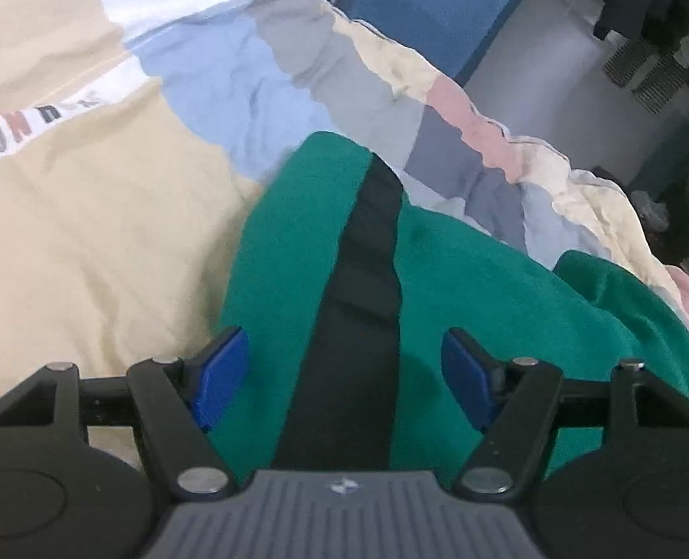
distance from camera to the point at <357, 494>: 0.063 metres.
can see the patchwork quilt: Yes.
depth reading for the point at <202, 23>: 0.383 metres.
